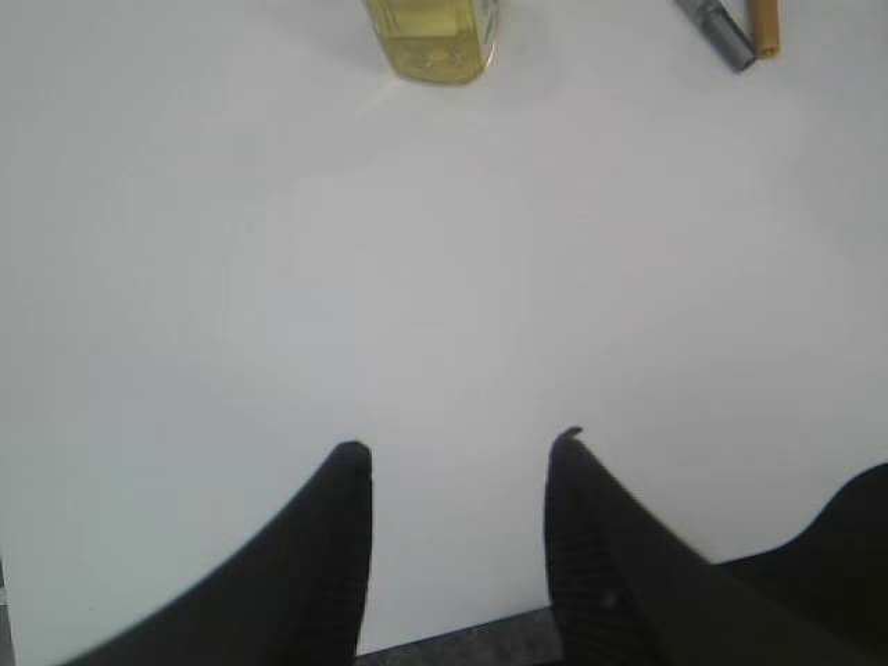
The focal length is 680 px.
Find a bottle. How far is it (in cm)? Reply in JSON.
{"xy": [429, 35], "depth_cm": 35.3}
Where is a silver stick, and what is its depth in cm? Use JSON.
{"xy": [713, 27], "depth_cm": 36.7}
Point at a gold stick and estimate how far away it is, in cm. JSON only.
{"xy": [762, 21], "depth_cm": 36.3}
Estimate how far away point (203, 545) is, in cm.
36.6
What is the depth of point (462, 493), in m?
0.352
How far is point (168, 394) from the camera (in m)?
0.382
